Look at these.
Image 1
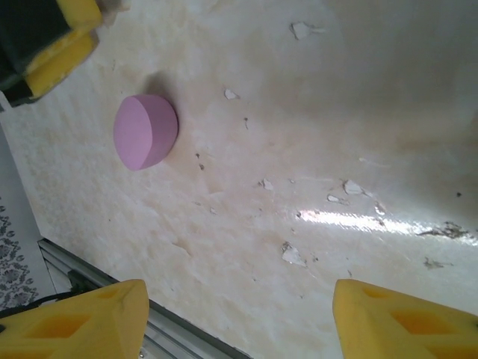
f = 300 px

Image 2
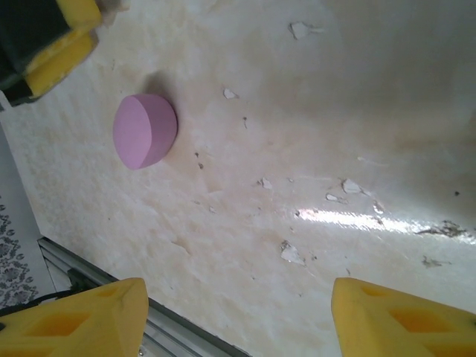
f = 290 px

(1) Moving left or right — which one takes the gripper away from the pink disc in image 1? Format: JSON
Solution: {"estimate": "right"}
